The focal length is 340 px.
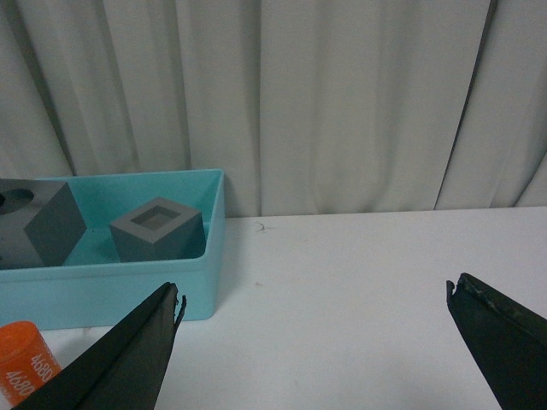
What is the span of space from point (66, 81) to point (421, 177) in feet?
1.911

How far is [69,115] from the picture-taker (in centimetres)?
52.5

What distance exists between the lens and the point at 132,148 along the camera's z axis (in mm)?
557

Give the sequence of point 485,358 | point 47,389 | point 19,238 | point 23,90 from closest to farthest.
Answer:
1. point 47,389
2. point 485,358
3. point 19,238
4. point 23,90

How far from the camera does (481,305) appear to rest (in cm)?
8.7

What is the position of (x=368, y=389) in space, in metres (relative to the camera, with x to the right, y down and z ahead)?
(0.097, 0.185, 0.345)

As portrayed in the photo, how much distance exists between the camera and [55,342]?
401 millimetres

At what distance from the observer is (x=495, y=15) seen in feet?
1.457

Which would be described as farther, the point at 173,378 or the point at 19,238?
the point at 19,238

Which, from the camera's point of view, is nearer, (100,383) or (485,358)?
(100,383)

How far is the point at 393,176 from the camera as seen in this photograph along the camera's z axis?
0.586 metres

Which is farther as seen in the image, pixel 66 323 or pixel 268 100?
pixel 268 100

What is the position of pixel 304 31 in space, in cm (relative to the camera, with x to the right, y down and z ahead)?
(4.0, -23.4, 44.4)

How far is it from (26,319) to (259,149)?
15.23 inches

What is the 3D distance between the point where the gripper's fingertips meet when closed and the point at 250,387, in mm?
298

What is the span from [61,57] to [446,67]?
1.754 feet

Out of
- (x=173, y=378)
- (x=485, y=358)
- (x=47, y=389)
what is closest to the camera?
(x=47, y=389)

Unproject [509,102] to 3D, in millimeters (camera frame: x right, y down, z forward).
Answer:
(351, -159, 502)

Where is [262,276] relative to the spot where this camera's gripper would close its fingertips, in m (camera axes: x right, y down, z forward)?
(-0.024, 0.074, 0.390)

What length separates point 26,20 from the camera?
0.458 m

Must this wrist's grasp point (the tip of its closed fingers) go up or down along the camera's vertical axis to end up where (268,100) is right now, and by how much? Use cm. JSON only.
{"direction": "up", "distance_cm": 18.1}

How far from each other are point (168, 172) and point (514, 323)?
1.761ft

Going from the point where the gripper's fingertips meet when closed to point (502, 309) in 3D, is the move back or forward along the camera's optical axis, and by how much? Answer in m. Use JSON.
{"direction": "back", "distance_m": 0.020}

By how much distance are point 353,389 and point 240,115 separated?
39.5 cm

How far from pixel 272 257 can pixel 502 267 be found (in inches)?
13.41

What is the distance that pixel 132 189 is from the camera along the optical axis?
22.28 inches

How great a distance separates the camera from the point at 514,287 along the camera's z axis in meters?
0.463
